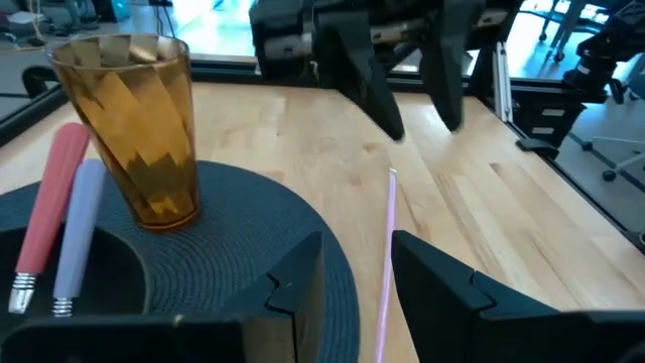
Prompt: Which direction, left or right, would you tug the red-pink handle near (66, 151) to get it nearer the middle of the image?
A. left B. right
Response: B.

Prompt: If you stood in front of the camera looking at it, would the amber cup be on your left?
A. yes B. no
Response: B.

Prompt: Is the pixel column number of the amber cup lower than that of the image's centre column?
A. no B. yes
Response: B.

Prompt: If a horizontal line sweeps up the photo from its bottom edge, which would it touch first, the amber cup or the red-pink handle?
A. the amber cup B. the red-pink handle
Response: B.

